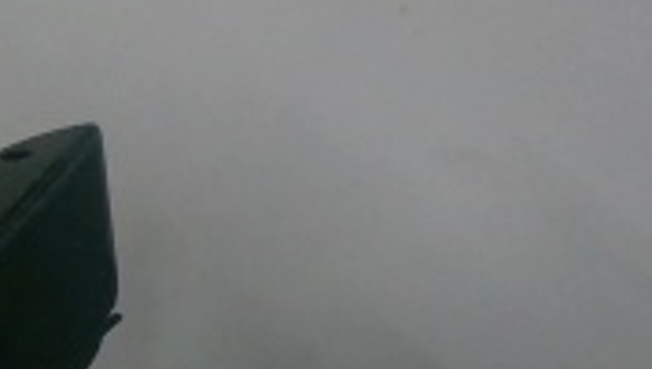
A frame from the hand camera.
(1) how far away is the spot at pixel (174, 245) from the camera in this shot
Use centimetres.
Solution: 13.1 cm or so.
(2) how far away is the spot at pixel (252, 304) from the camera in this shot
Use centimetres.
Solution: 12.9 cm or so.
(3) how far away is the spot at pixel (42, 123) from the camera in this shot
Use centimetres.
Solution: 13.7 cm or so.
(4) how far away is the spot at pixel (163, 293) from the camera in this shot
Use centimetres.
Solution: 12.7 cm or so.
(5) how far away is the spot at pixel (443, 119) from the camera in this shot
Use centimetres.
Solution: 15.4 cm or so.
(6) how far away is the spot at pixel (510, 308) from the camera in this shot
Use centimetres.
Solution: 13.7 cm or so.
